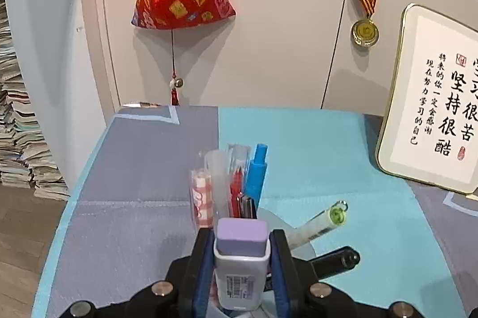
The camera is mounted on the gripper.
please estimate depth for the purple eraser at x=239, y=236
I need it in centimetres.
Maybe 11.0 cm.

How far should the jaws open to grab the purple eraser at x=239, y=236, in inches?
Maybe 0.8 in.

